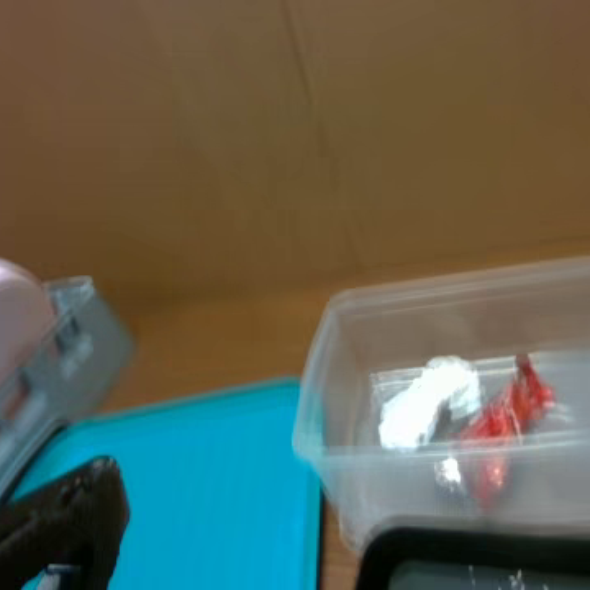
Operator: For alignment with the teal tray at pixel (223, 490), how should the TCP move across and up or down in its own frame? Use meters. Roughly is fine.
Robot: left: 0.14 meters; down: 0.29 meters
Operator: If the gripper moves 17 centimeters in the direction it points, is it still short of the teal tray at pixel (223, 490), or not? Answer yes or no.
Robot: yes
